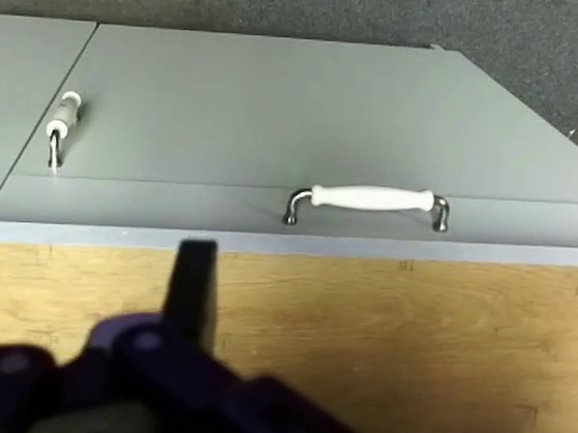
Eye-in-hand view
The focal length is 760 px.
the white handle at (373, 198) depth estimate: 0.590 meters
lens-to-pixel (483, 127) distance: 0.841 meters
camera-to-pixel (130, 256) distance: 0.476 meters
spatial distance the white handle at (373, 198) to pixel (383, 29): 0.811 meters
